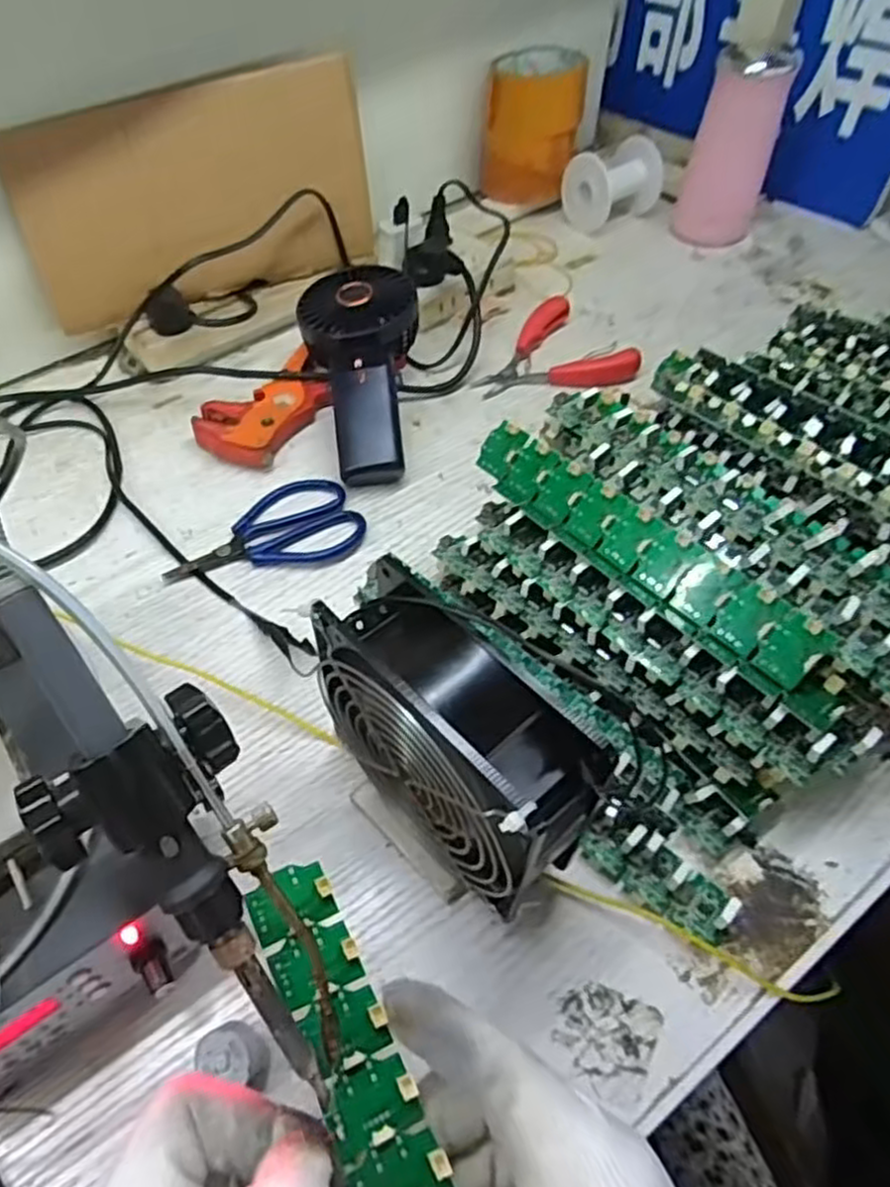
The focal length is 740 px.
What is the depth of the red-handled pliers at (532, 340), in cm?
58.9
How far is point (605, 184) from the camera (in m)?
0.668
